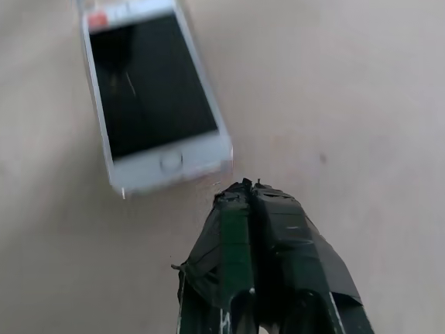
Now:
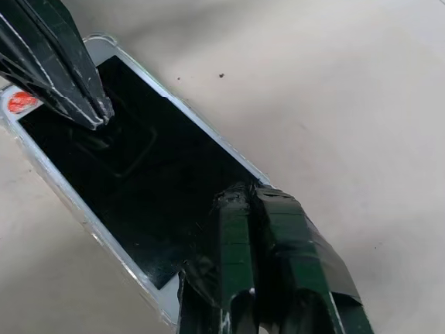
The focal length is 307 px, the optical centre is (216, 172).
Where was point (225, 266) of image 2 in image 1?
on the gripper
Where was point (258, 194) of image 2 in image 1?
on the gripper
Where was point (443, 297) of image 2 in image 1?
[386, 30]
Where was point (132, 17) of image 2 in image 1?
out of view
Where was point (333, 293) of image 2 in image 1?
on the gripper
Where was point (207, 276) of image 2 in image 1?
on the gripper
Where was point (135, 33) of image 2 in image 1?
out of view
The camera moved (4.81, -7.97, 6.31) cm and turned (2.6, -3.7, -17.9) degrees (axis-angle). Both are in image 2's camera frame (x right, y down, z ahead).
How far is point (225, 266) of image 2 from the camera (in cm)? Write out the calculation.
Match in image 1: it moves with the camera, so can't triangulate
Estimated depth ~ 5.8 cm
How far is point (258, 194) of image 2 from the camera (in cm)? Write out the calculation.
Match in image 1: it moves with the camera, so can't triangulate
Estimated depth ~ 8.0 cm
